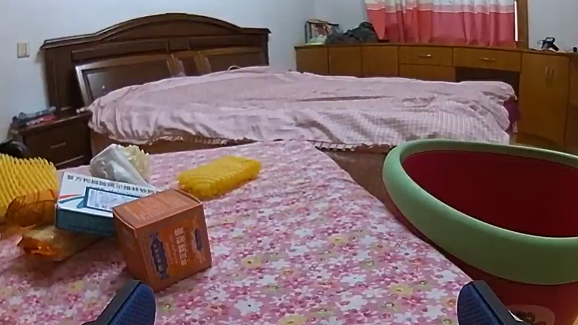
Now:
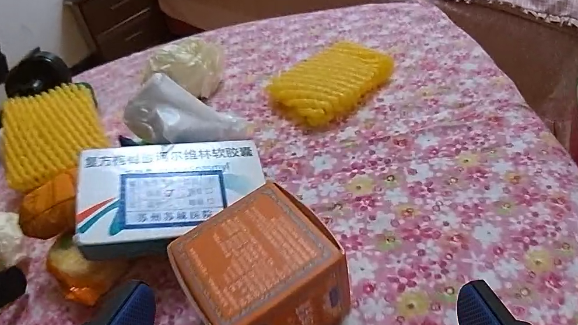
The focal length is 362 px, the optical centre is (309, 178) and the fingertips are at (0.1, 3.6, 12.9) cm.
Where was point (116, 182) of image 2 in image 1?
[84, 189]
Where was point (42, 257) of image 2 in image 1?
[9, 254]
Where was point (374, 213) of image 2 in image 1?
[233, 229]
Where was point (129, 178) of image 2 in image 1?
[91, 189]
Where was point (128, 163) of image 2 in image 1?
[91, 183]
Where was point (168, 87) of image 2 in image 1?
[118, 154]
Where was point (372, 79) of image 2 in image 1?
[244, 171]
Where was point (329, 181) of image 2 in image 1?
[209, 218]
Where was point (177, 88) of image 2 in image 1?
[123, 157]
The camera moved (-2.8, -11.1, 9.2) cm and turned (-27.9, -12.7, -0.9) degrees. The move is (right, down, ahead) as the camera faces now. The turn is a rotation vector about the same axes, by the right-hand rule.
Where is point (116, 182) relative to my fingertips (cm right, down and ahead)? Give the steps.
In image 1: (84, 189)
Lens distortion: significant, but it mostly cancels in the depth
With the camera's turn undone = (84, 189) rotated by (27.9, 12.7, 0.9) degrees = (168, 6)
Shift in y = 6 - 182 = -176 px
Pixels from centre = 6 - 178 = -172 px
Depth = (focal length · move down - pixels from centre · move ahead) / shift = (362 · (-11.1) - (-172) · 9.2) / (-176) = (-4018.2 - (-1582.4)) / (-176) = -2435.8 / (-176) = 13.8 cm
Right of the camera ≈ -8.1 cm
Down from the camera ≈ 0.1 cm
From the fingertips = (right, down, depth) - fingertips = (-8.1, 0.1, 13.8) - (0.1, 3.6, 12.9) = (-8.2, -3.5, 0.9) cm
Would the fingertips close on that exact spot? no
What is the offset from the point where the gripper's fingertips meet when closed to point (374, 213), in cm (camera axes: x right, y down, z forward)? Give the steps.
In image 1: (233, 229)
Lens distortion: small
With the camera's turn undone = (233, 229) rotated by (27.9, 12.7, 0.9) degrees = (315, 47)
Shift in y = 47 - 213 = -166 px
Pixels from centre = 47 - 178 = -131 px
Depth = (focal length · move down - pixels from centre · move ahead) / shift = (362 · (-11.1) - (-131) · 9.2) / (-166) = (-4018.2 - (-1205.2)) / (-166) = -2813 / (-166) = 16.9 cm
Right of the camera = (x - centre x) · depth / focal length = (374 - 309) · 16.9 / 362 = 3.0 cm
Down from the camera = (y - centre y) · depth / focal length = (213 - 178) · 16.9 / 362 = 1.6 cm
From the fingertips = (right, down, depth) - fingertips = (3.0, 1.6, 16.9) - (0.1, 3.6, 12.9) = (2.9, -2.0, 4.0) cm
Would the fingertips close on that exact spot? no
